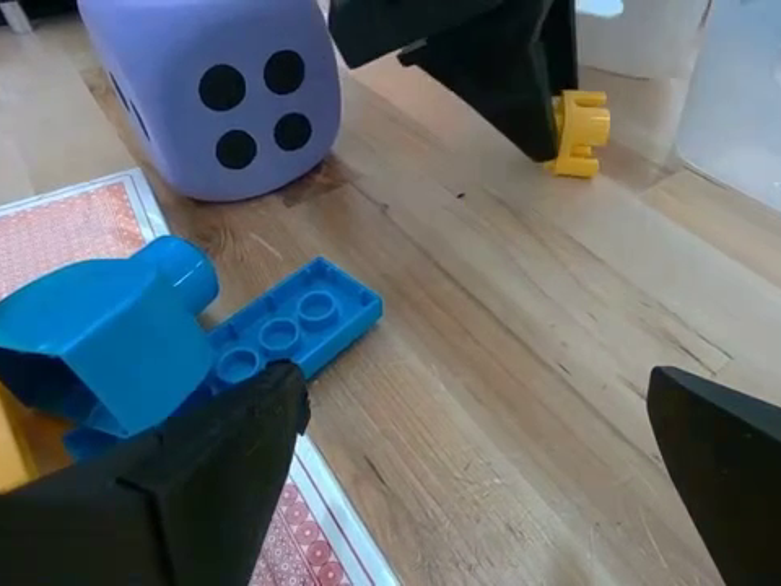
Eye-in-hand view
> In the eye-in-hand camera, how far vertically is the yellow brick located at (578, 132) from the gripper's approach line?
Up by 4.1 centimetres
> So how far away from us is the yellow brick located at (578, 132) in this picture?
About 22.7 centimetres
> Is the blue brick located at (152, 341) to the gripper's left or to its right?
Left
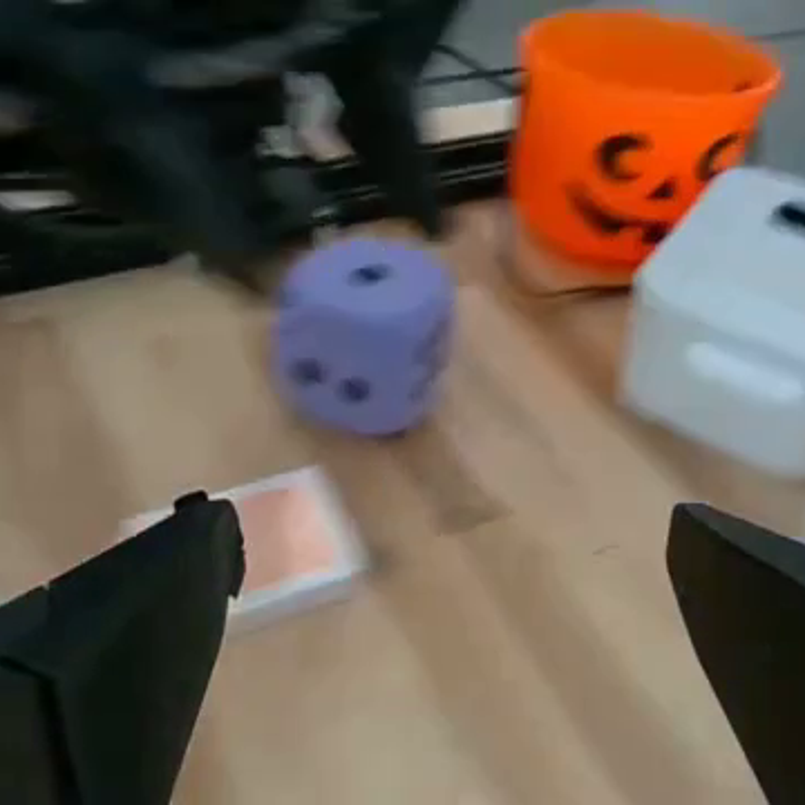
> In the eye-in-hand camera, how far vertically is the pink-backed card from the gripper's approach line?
Down by 11.9 centimetres
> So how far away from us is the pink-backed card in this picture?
About 32.9 centimetres
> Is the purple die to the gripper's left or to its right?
Left
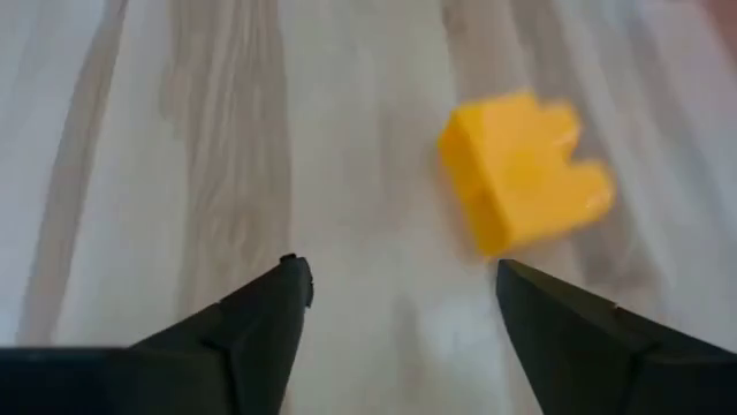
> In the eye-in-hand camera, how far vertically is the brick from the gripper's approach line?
Up by 1.6 centimetres
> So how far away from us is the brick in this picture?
About 15.2 centimetres
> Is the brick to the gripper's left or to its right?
Right
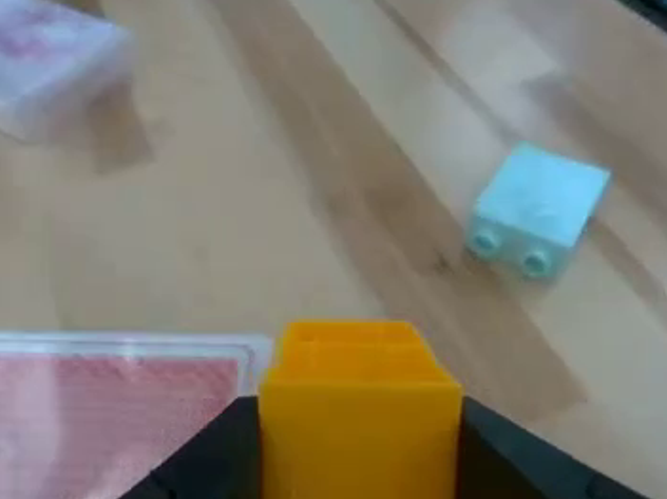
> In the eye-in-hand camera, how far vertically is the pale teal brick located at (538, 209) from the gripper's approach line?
Up by 2.3 centimetres
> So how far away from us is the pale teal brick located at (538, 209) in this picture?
About 19.0 centimetres
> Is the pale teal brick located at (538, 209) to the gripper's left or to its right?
Right
